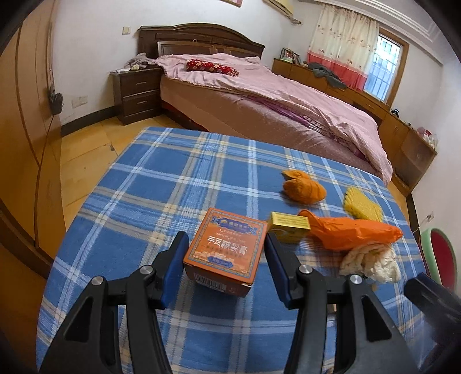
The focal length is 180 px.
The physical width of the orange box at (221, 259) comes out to 4 centimetres.
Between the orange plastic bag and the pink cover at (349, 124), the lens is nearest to the orange plastic bag.
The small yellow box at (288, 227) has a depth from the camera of 15 centimetres.
